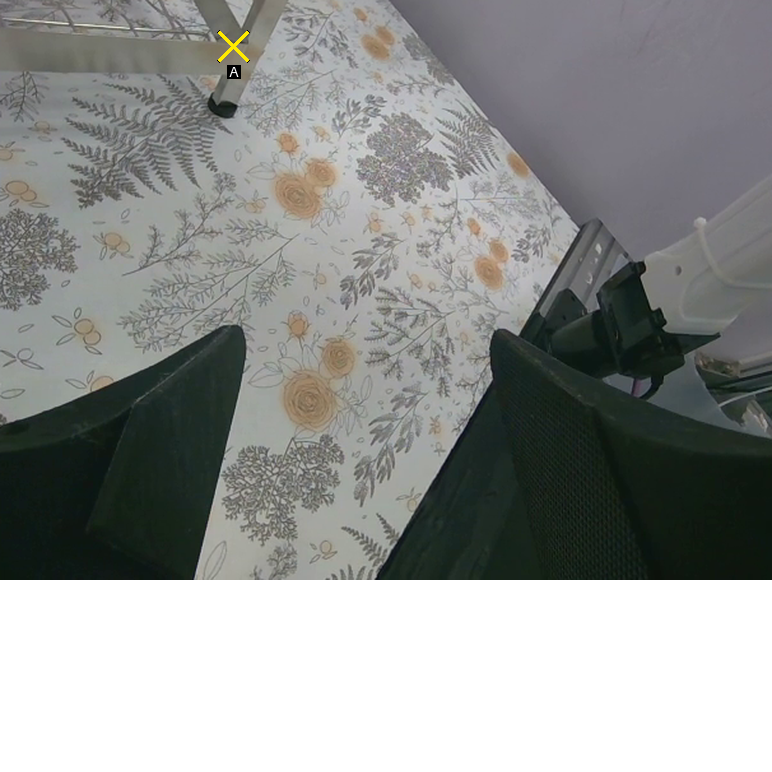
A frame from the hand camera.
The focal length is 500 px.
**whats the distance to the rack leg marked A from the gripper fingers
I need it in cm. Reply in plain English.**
That's about 28.5 centimetres.

